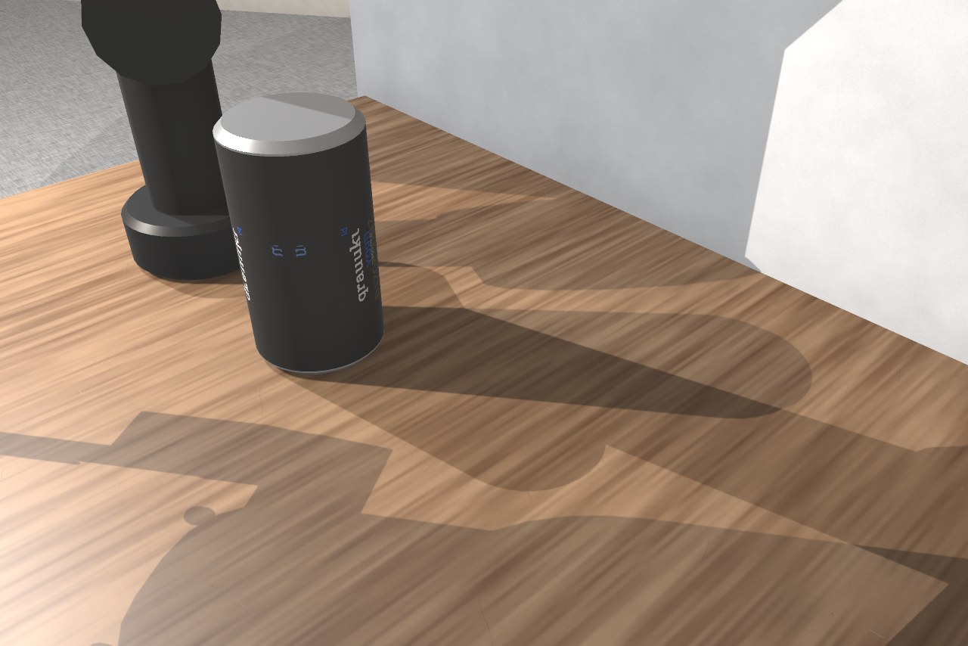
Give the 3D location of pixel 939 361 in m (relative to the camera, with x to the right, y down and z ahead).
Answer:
(0.230, 0.019, 0.412)

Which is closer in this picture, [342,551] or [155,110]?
[342,551]

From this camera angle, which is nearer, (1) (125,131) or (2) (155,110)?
(2) (155,110)

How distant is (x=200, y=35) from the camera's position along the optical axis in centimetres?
40.8

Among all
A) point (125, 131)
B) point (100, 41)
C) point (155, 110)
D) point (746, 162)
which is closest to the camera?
point (100, 41)

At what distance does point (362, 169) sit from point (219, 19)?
0.12 m

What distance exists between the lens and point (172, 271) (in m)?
0.47

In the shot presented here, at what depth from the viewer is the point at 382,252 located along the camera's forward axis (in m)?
0.50

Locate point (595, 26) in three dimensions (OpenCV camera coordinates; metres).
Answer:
(0.069, -0.183, 0.503)

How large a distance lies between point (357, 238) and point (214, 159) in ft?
0.46

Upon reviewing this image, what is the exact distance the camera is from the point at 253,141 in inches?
13.17

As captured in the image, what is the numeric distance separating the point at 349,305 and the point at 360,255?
2.5cm

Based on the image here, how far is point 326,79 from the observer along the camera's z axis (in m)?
2.82

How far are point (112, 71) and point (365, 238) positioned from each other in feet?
9.64

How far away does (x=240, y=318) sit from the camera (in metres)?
0.44

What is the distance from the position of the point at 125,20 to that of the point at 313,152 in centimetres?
13.9

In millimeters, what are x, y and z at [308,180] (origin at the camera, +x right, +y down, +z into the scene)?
(-74, -60, 342)

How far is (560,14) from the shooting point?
52.1cm

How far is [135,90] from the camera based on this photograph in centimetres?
42.7

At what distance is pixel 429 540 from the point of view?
31.9 centimetres

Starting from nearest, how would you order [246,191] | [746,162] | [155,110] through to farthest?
[246,191] → [155,110] → [746,162]

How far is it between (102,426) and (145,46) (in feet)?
0.61

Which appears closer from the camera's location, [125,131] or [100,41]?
[100,41]
